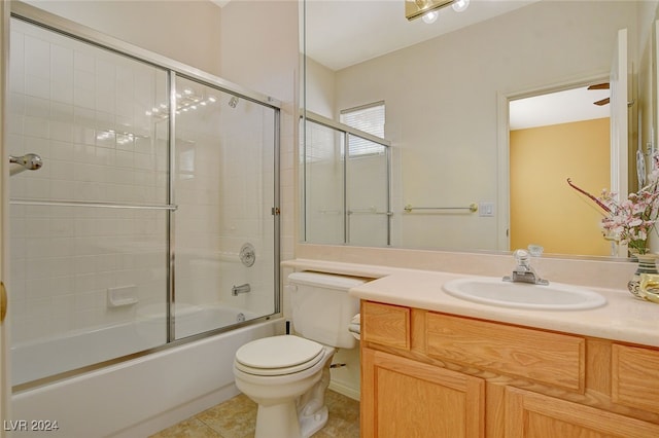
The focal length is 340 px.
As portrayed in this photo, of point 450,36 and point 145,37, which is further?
point 145,37

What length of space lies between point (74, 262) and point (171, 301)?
0.61 m

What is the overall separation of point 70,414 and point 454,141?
2.04 meters

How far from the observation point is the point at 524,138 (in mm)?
1423

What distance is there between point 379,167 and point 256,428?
1.42 meters

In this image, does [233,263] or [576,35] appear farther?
[233,263]

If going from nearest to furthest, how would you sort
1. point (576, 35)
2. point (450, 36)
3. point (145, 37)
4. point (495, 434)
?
point (495, 434)
point (576, 35)
point (450, 36)
point (145, 37)

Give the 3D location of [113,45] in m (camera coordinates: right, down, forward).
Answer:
(-1.06, -0.85, 1.67)

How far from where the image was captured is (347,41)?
1.99 metres

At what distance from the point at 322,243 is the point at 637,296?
145 centimetres

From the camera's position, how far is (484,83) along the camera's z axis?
5.02 ft

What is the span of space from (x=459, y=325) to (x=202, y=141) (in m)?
2.16

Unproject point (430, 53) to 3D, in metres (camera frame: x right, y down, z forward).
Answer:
(0.50, -0.82, 1.68)

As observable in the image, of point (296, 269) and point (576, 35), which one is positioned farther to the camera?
point (296, 269)

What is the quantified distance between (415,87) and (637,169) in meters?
0.98

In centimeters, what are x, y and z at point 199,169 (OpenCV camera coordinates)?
(-95, -37, 249)

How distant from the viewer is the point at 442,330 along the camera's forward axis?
3.48 feet

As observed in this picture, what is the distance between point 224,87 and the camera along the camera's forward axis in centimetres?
220

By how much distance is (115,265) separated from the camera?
2.19m

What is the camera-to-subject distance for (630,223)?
107 cm

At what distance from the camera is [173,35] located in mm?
2486

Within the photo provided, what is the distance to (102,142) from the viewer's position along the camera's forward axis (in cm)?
212

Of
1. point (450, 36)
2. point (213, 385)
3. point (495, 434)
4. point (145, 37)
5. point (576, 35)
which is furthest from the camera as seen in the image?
point (145, 37)
